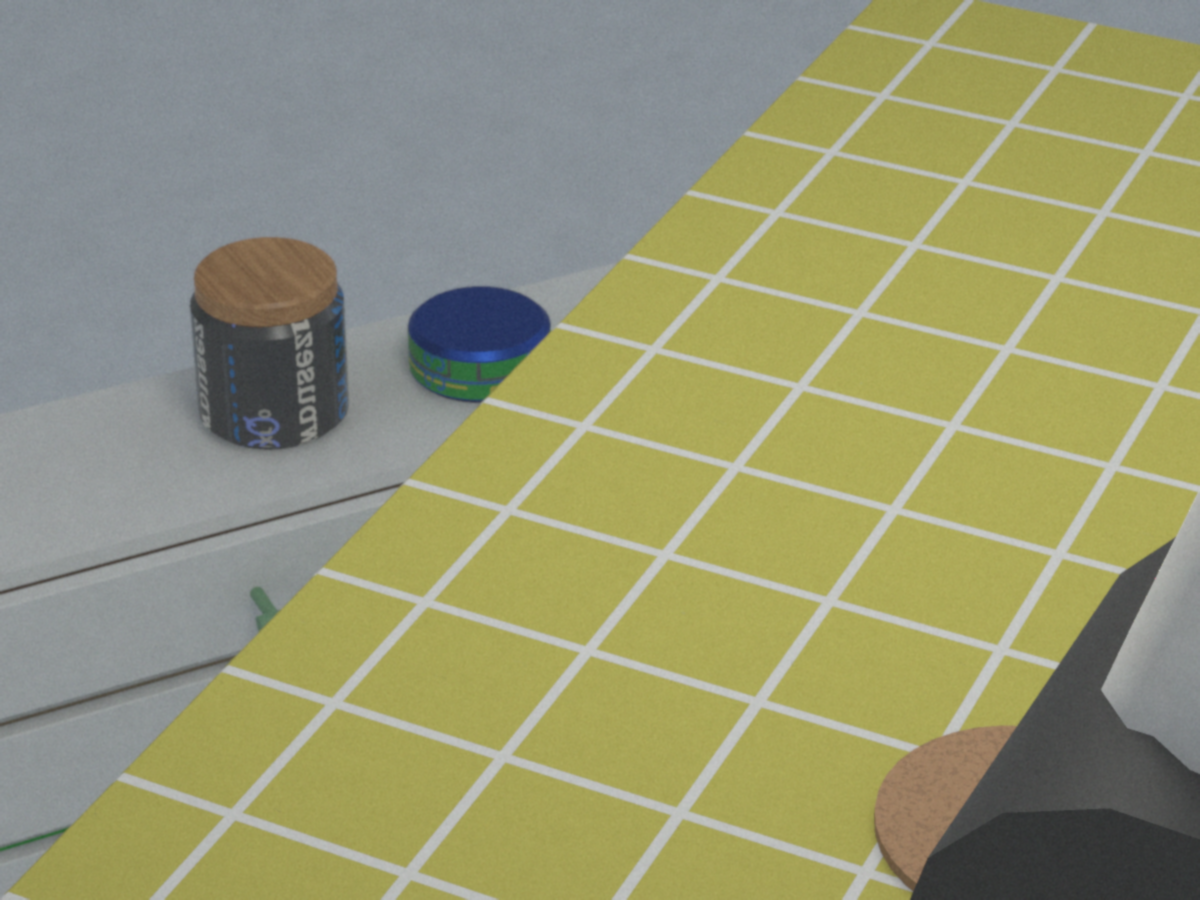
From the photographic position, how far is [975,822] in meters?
0.597

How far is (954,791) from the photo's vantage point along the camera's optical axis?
84.6 centimetres

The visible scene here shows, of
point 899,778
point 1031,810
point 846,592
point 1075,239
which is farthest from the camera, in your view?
point 1075,239

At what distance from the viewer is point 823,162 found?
118.5 centimetres

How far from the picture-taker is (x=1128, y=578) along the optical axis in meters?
0.677

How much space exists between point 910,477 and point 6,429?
32.20 inches

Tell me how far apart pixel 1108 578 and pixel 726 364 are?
17.8cm

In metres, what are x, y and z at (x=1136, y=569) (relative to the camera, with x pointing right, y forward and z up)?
(0.126, 0.679, -0.028)

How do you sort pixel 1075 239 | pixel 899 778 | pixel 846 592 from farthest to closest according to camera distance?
1. pixel 1075 239
2. pixel 846 592
3. pixel 899 778

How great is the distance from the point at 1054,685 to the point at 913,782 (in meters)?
0.210

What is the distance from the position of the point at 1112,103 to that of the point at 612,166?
1.695 m

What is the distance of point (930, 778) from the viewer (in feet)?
2.793

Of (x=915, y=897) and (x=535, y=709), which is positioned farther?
(x=535, y=709)

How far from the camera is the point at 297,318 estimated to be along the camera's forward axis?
1.614 m

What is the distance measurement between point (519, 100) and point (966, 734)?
2.218m

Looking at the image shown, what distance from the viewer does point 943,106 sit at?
4.030ft

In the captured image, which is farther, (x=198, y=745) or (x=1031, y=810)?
(x=198, y=745)

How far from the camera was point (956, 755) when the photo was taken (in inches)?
33.87

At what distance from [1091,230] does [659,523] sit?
0.268m

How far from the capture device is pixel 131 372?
8.446 feet

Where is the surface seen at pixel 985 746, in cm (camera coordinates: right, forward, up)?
(11.5, 86.4, -8.9)

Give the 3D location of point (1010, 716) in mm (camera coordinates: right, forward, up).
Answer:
(125, 882, -81)

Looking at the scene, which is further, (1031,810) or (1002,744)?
(1002,744)
